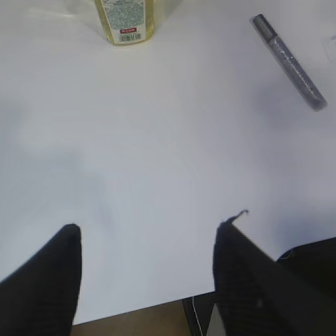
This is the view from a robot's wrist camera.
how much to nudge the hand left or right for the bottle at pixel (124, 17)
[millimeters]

left by 20 mm

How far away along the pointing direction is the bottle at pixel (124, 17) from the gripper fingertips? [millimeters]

about 272 mm

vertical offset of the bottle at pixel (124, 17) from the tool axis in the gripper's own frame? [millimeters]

up by 79 mm

